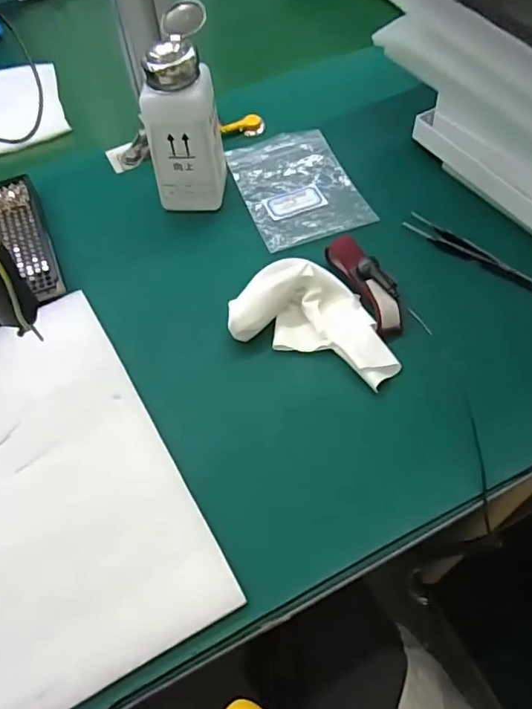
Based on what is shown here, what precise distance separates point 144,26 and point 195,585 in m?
0.401

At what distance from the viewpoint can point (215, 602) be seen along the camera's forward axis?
11.22 inches

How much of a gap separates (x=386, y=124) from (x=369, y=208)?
0.134m

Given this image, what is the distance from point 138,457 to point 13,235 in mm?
239

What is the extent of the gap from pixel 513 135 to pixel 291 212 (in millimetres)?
176

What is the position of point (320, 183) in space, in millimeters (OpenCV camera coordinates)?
(48, -150, 479)

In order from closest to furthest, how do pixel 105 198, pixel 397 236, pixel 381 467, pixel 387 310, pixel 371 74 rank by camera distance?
pixel 381 467 < pixel 387 310 < pixel 397 236 < pixel 105 198 < pixel 371 74

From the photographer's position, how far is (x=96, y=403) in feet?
1.175

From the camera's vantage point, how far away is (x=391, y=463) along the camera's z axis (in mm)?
337

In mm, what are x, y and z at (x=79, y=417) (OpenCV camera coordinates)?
(-126, 43, 354)

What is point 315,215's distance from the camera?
45.8cm

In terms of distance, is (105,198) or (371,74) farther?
(371,74)

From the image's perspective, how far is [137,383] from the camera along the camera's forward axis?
369 mm

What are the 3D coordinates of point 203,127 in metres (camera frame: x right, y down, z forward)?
(-0.047, -0.168, 0.403)

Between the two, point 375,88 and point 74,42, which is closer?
point 375,88

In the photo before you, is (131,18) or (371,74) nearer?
(131,18)

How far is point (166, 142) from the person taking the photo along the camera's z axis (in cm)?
41.1

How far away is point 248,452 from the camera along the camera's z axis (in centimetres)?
34.3

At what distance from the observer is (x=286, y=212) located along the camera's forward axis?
46.4 centimetres

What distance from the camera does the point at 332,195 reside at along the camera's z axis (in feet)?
1.542

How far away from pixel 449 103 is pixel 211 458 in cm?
35.0

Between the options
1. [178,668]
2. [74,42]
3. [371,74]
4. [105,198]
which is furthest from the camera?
[74,42]

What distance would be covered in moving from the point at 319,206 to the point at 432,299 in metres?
0.132
